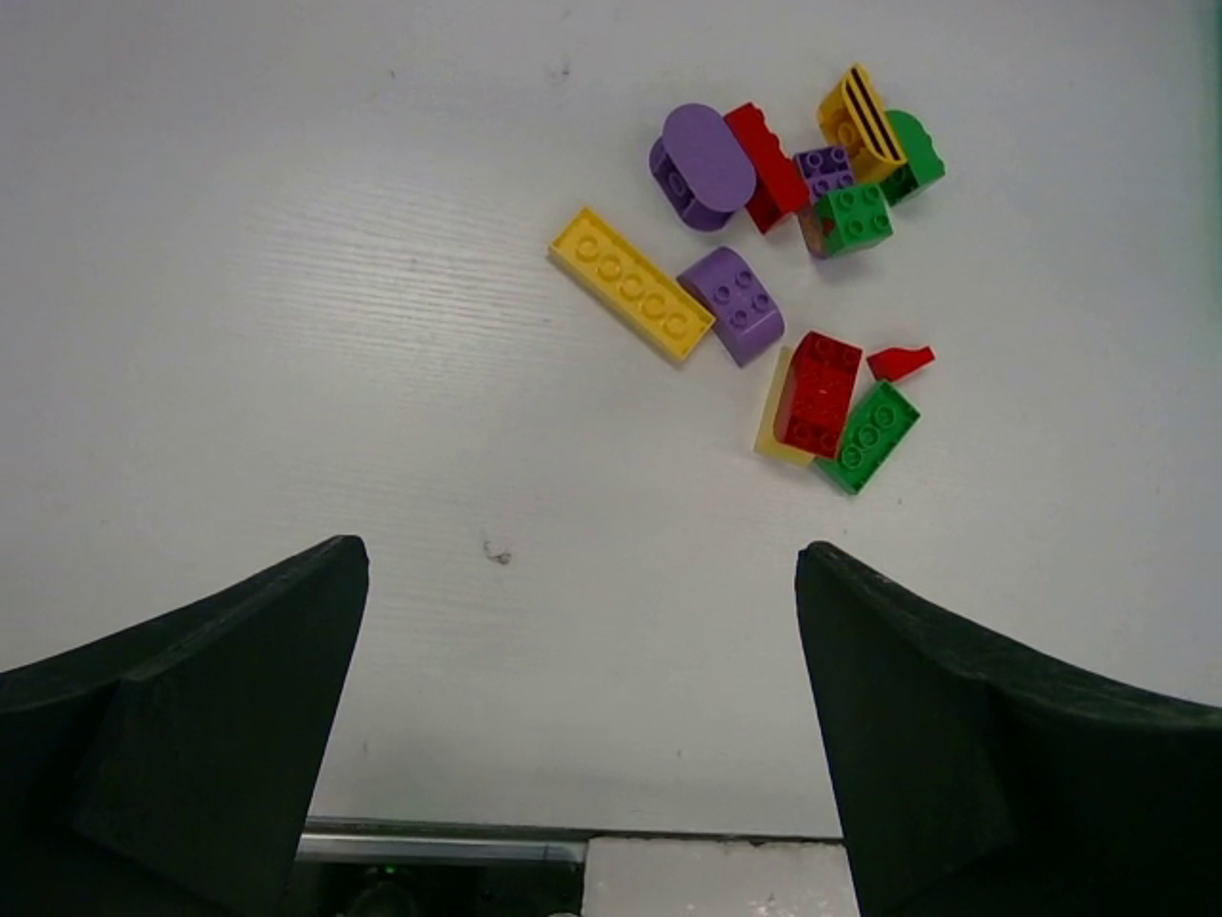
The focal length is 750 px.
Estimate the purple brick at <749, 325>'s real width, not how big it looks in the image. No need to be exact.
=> 3 cm
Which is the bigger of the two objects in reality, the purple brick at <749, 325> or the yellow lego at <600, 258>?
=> the yellow lego
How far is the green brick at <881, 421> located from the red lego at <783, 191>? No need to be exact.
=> 14 cm
